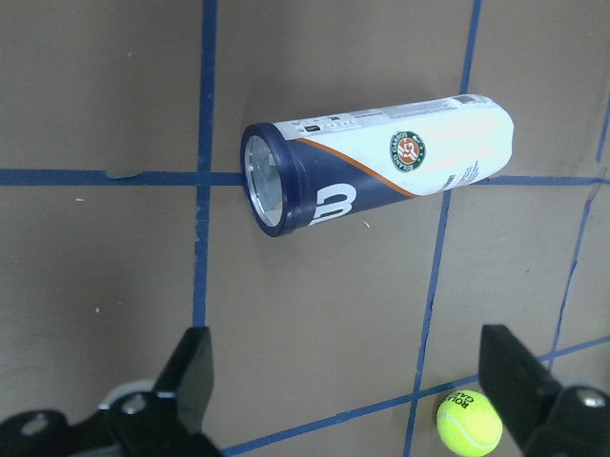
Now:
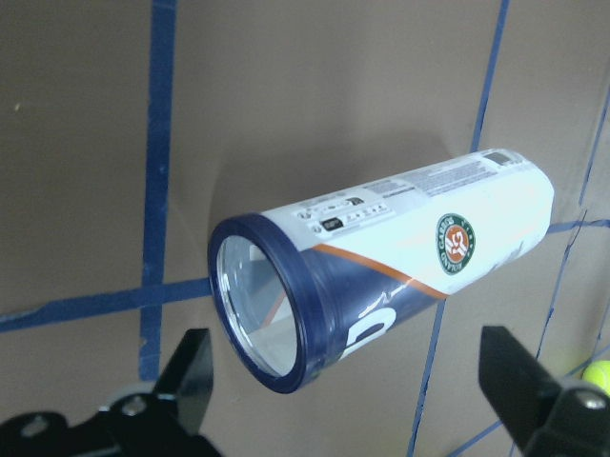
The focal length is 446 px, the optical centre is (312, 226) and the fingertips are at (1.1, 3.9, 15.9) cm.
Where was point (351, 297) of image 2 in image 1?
[319, 171]
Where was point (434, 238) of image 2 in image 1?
[388, 144]
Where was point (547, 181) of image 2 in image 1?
[508, 118]
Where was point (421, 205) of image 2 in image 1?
[383, 123]
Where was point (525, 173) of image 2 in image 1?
[485, 110]
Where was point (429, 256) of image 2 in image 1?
[383, 156]
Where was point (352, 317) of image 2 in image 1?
[319, 184]
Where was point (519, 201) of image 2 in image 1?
[474, 127]
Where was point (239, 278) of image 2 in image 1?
[261, 169]
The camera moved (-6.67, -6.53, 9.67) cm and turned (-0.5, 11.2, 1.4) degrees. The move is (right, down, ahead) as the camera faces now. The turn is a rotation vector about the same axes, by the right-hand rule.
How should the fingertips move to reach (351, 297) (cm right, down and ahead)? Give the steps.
Same point in image 1: (319, 171)
Lens distortion: small
Without the rotation = (319, 171) rotated by (0.5, -11.2, -1.4) degrees = (229, 167)
Parallax in y = 167 - 297 = -130 px
Pixels from centre = 167 - 226 = -59 px
Depth = (focal length * move down - pixels from centre * move ahead) / parallax = (446 * (-6.53) - (-59) * 9.67) / (-130) = (-2912.38 - (-570.53)) / (-130) = -2341.85 / (-130) = 18.0 cm
Right of the camera = (x - centre x) * depth / focal length = (351 - 312) * 18.0 / 446 = 1.6 cm
Down from the camera = (y - centre y) * depth / focal length = (297 - 226) * 18.0 / 446 = 2.9 cm
Offset = (right, down, depth) - fingertips = (1.6, 2.9, 18.0) - (1.1, 3.9, 15.9) = (0.5, -1.0, 2.1) cm
Would closing now pinch that exact spot? no
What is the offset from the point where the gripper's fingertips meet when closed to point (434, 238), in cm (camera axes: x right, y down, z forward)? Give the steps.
Same point in image 1: (388, 144)
Lens distortion: small
Without the rotation = (388, 144) rotated by (0.5, -11.2, -1.4) degrees = (298, 140)
Parallax in x = 298 - 434 = -136 px
Pixels from centre = 298 - 312 = -14 px
Depth = (focal length * move right - pixels from centre * move ahead) / parallax = (446 * (-6.67) - (-14) * 9.67) / (-136) = (-2974.82 - (-135.38)) / (-136) = -2839.44 / (-136) = 20.9 cm
Right of the camera = (x - centre x) * depth / focal length = (434 - 312) * 20.9 / 446 = 5.7 cm
Down from the camera = (y - centre y) * depth / focal length = (238 - 226) * 20.9 / 446 = 0.6 cm
Offset = (right, down, depth) - fingertips = (5.7, 0.6, 20.9) - (1.1, 3.9, 15.9) = (4.6, -3.3, 5.0) cm
Would closing now pinch that exact spot? no
